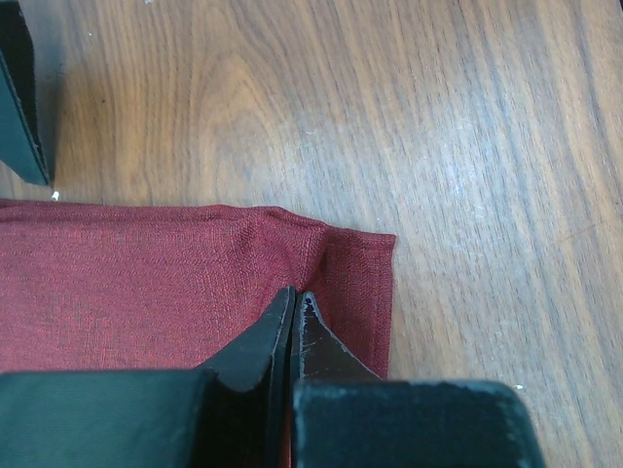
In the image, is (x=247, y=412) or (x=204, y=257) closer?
(x=247, y=412)

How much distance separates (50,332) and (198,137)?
13.0 centimetres

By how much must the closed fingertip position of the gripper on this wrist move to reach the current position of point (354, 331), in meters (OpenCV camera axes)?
(0.024, 0.017, 0.018)

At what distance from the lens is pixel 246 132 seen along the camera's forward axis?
0.187 m

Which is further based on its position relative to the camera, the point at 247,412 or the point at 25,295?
the point at 25,295

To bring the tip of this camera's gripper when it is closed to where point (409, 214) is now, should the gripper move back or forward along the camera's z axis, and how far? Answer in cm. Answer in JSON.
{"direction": "forward", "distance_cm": 2.0}

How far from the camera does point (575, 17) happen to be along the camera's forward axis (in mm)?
156

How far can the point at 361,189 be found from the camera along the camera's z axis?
0.173 meters

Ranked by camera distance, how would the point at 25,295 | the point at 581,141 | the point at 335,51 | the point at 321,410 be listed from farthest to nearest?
the point at 25,295 → the point at 335,51 → the point at 581,141 → the point at 321,410

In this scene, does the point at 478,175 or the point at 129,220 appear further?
the point at 129,220

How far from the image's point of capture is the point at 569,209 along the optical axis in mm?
154

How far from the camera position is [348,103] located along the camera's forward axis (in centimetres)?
17.6

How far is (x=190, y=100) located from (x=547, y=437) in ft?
0.733

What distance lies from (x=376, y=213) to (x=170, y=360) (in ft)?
0.402

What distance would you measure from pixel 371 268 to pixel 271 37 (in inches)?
4.84

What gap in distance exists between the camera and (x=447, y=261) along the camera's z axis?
0.164 m

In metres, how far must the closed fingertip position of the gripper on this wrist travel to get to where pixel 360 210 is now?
0.052

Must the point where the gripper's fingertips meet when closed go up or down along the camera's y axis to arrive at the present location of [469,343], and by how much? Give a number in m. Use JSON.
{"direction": "down", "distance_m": 0.021}

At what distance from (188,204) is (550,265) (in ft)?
0.552

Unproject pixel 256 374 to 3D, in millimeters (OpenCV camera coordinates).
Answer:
(-12, 26, 72)

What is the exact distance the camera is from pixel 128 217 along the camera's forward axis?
0.620ft

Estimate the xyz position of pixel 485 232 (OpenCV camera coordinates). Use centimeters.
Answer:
(7.1, -0.2, 16.1)

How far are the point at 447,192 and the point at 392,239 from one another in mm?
31

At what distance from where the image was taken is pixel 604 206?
0.151 meters

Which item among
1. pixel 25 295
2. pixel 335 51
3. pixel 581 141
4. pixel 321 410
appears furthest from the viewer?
pixel 25 295

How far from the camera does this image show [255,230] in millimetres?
171

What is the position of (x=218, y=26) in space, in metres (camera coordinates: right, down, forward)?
(-0.051, -0.108, 0.193)
